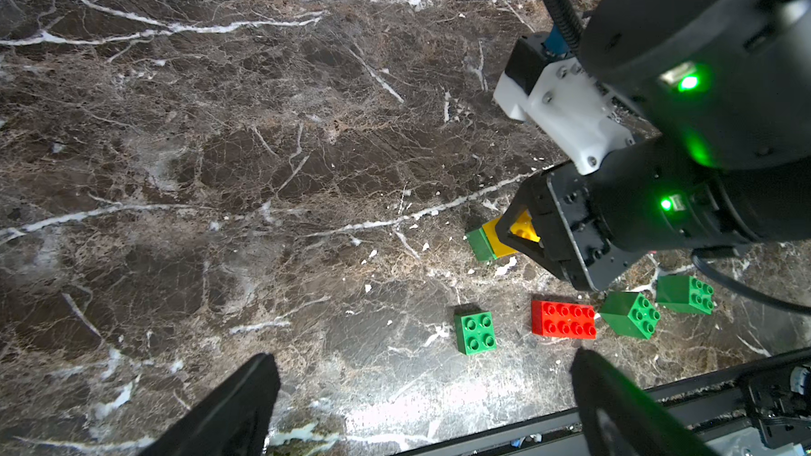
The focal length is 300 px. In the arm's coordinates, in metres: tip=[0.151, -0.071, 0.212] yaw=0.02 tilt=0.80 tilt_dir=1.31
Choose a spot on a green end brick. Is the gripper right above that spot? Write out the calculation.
Green end brick: pixel (628, 311)
Going straight down, the gripper lands at: (360, 316)
Offset right in the image ≈ 0.273 m
Offset up in the image ≈ -0.001 m
Image right, in the arm's axes = (cos(yaw), sin(yaw)) = (cos(0.02), sin(0.02)) = (1.000, 0.020)
Image up, in the arm's axes = (-sin(yaw), cos(yaw)) = (-0.020, 1.000)
Move = offset right · image right + offset up · image up = 0.273 · (1.000, 0.020) + (-0.001) · (-0.020, 1.000) = (0.273, 0.004) m
Goal = tip + move = (0.151, -0.071) + (0.273, 0.004) = (0.424, -0.067) m
Length of the move = √(0.273² + 0.004²) = 0.273 m
Lined up (within 0.02 m)? 0.273 ≥ 0.02, so no
